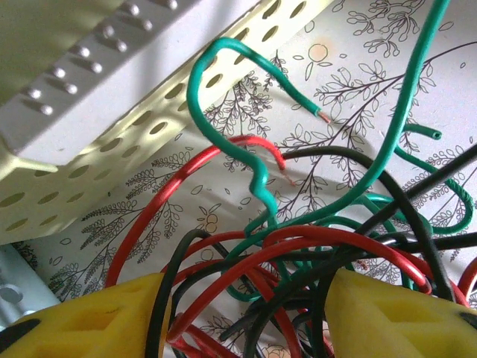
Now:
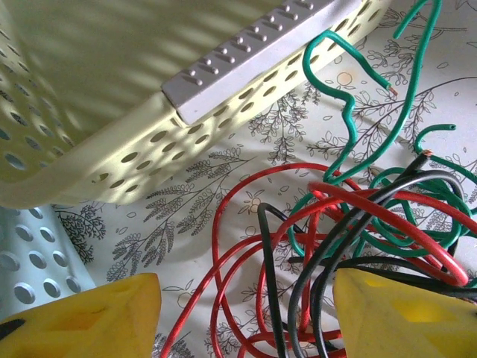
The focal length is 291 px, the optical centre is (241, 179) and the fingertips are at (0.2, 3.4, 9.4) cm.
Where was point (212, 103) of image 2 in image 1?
[86, 135]
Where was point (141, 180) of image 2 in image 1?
[59, 209]
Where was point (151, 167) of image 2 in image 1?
[65, 196]
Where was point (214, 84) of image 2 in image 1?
[70, 113]
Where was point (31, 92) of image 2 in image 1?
out of view
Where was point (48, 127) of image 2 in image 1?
out of view
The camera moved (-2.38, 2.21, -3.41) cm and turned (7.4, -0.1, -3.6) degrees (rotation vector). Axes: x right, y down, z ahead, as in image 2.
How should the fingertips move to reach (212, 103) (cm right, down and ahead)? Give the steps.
Match in image 1: (86, 135)
Lens distortion: small
Without the rotation = (86, 135) rotated by (-7.4, 0.1, 3.6) degrees = (91, 163)
Shift in x = 91 - 212 = -121 px
Pixels from centre = 91 - 241 = -150 px
Depth = (focal length · move right - pixels from centre · move ahead) / shift = (291 · (-2.38) - (-150) · (-3.41)) / (-121) = (-692.58 - 511.5) / (-121) = -1204.08 / (-121) = 10.0 cm
Right of the camera = (x - centre x) · depth / focal length = (212 - 241) · 10.0 / 291 = -1.0 cm
Down from the camera = (y - centre y) · depth / focal length = (103 - 179) · 10.0 / 291 = -2.6 cm
From the fingertips = (right, down, depth) - fingertips = (-1.0, -2.6, 10.0) - (0.2, 3.4, 9.4) = (-1.2, -6.0, 0.6) cm
Between the fingers? no
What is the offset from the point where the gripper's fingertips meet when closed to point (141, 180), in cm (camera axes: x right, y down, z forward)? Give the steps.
Match in image 1: (59, 209)
Lens distortion: small
Without the rotation = (59, 209) rotated by (-7.4, 0.1, 3.6) degrees = (53, 236)
Shift in x = 53 - 141 = -88 px
Pixels from centre = 53 - 241 = -188 px
Depth = (focal length · move right - pixels from centre · move ahead) / shift = (291 · (-2.38) - (-188) · (-3.41)) / (-88) = (-692.58 - 641.08) / (-88) = -1333.66 / (-88) = 15.2 cm
Right of the camera = (x - centre x) · depth / focal length = (141 - 241) · 15.2 / 291 = -5.2 cm
Down from the camera = (y - centre y) · depth / focal length = (180 - 179) · 15.2 / 291 = 0.1 cm
From the fingertips = (right, down, depth) - fingertips = (-5.2, 0.1, 15.2) - (0.2, 3.4, 9.4) = (-5.4, -3.3, 5.8) cm
Between the fingers? no
